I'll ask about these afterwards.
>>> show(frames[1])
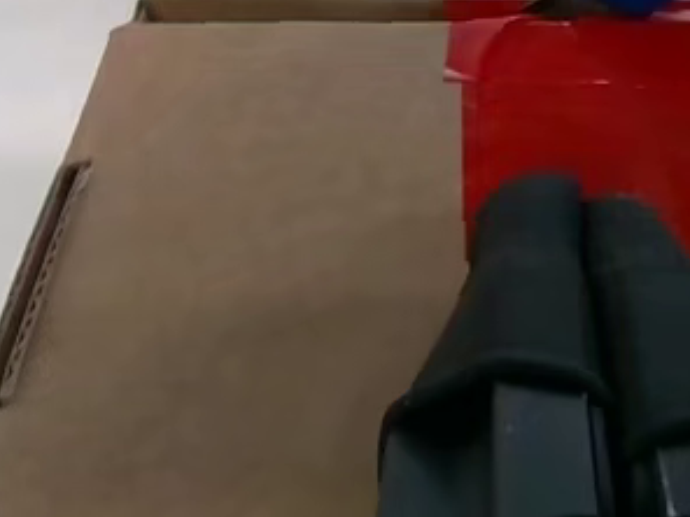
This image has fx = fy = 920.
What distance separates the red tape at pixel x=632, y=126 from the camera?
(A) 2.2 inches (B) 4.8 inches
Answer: (B)
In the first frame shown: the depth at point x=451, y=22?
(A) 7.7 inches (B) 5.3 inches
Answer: (B)
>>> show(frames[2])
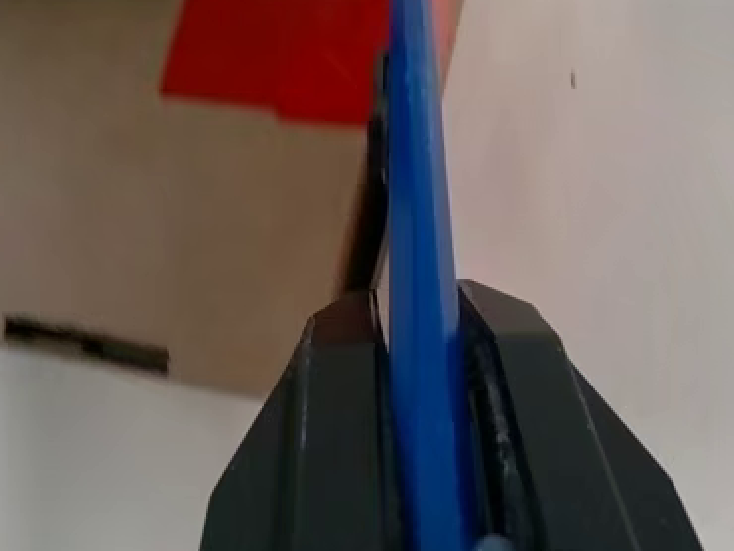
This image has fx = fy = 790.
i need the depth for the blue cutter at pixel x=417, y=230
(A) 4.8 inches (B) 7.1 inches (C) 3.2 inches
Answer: (C)
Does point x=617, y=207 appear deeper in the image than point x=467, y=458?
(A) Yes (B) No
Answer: (A)
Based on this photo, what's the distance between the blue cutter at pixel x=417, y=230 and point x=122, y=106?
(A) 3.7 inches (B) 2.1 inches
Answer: (A)
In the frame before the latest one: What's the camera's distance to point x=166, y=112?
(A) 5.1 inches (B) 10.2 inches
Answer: (A)
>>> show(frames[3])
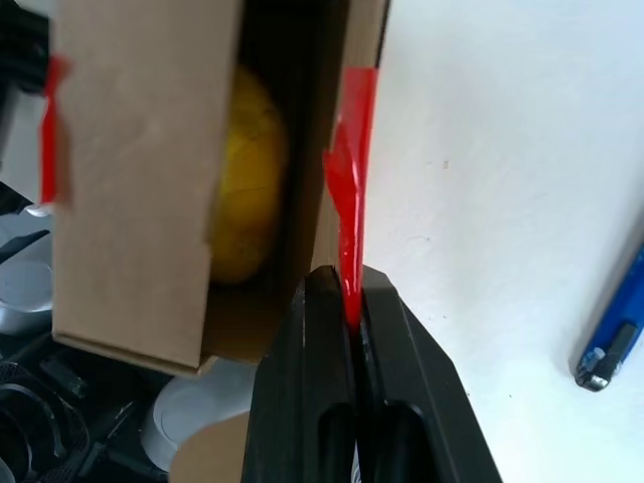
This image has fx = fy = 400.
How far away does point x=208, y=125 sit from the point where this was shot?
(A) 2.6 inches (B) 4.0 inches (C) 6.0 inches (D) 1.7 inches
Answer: (B)
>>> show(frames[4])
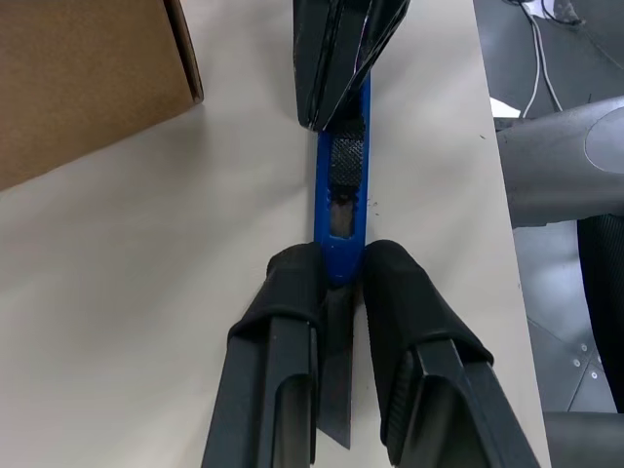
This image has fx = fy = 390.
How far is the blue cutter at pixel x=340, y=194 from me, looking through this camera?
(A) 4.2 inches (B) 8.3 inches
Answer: (A)
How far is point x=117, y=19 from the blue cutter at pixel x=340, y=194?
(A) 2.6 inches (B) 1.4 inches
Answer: (A)
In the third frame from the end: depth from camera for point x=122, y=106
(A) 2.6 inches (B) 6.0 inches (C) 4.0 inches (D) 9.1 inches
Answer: (B)
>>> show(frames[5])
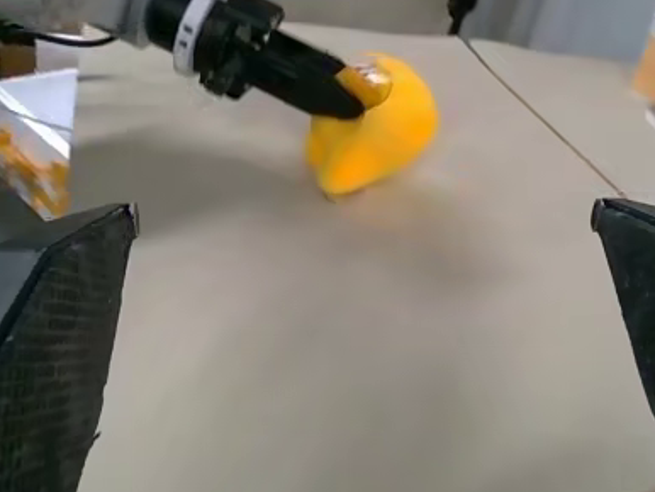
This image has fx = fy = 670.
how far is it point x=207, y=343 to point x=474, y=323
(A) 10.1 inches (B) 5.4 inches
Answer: (B)
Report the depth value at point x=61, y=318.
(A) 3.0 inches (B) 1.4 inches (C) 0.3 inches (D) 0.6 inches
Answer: (A)
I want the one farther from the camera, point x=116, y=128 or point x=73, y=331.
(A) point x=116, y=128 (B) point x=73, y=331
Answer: (A)
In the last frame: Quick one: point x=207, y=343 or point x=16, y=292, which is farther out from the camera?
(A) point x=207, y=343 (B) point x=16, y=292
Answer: (A)
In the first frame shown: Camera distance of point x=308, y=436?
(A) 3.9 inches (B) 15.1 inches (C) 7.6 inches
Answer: (A)
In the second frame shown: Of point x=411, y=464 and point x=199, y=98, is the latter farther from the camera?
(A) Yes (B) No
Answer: (A)
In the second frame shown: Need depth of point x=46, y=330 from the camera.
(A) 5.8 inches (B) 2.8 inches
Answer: (A)
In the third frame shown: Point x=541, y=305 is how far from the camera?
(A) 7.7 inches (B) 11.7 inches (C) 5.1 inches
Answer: (A)
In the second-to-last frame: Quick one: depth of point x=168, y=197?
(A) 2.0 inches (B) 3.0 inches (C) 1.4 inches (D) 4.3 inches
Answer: (D)
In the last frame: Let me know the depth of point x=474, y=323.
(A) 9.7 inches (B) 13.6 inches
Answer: (B)
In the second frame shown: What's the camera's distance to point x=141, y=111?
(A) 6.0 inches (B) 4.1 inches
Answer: (A)
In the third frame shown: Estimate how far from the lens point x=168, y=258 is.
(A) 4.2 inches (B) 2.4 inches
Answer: (A)
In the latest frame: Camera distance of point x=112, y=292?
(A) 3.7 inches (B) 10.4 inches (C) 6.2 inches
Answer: (A)
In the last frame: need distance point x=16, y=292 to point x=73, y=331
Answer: 0.5 inches
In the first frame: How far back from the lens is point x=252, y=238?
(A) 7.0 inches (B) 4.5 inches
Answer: (B)
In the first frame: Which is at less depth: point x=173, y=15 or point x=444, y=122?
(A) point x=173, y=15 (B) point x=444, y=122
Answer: (B)
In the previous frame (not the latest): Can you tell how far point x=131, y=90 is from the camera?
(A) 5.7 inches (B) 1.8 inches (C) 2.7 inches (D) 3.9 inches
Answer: (D)
